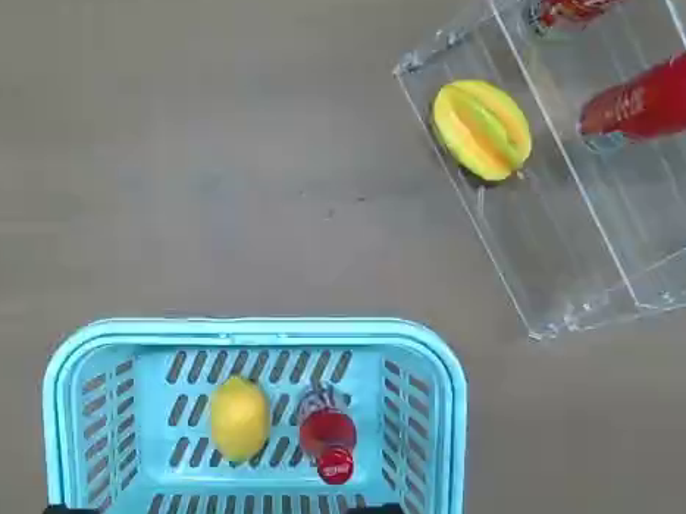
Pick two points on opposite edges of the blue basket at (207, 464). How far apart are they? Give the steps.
True size: about 31.9 cm
Edge pixels: (47, 464), (463, 464)
Size in the image = 463 - 47 = 416 px
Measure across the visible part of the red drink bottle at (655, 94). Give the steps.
True size: about 4.9 cm
Edge pixels: (646, 70), (671, 133)
Size in the image = sqrt((671 - 646)^2 + (133 - 70)^2) = 68 px
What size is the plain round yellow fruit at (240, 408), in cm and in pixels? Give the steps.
True size: about 8.4 cm
Edge pixels: (240, 378), (240, 461)
Size in the image = 461 - 378 = 83 px
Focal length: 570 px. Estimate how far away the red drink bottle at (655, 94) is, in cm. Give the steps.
Distance from the camera = focal length * true size / size in the image = 570 * 4.9 / 68 = 41.1 cm
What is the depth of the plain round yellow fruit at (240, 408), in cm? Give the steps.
Distance from the camera = focal length * true size / size in the image = 570 * 8.4 / 83 = 57.7 cm
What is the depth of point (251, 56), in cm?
56.3
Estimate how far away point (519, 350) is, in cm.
59.9
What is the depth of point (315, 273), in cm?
59.2
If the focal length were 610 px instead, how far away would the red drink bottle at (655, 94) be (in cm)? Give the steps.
Distance from the camera = focal length * true size / size in the image = 610 * 4.9 / 68 = 44.0 cm
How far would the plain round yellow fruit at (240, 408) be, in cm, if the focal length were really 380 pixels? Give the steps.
Distance from the camera = focal length * true size / size in the image = 380 * 8.4 / 83 = 38.5 cm
